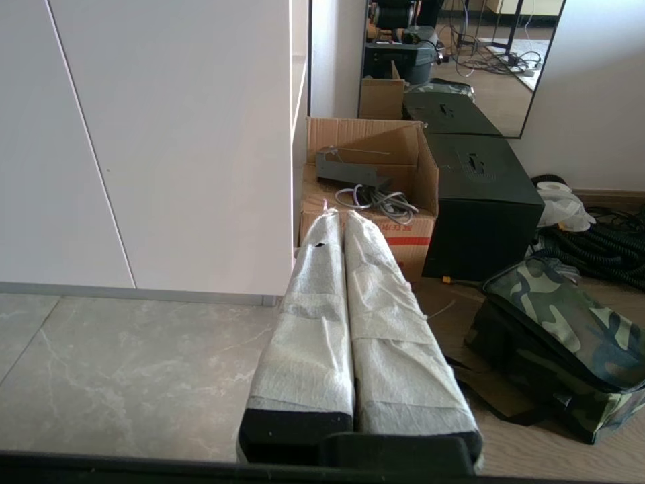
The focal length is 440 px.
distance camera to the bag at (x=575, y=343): 79.9 centimetres
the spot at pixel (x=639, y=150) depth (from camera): 138.3 centimetres
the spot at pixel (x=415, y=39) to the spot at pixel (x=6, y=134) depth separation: 45.1 centimetres
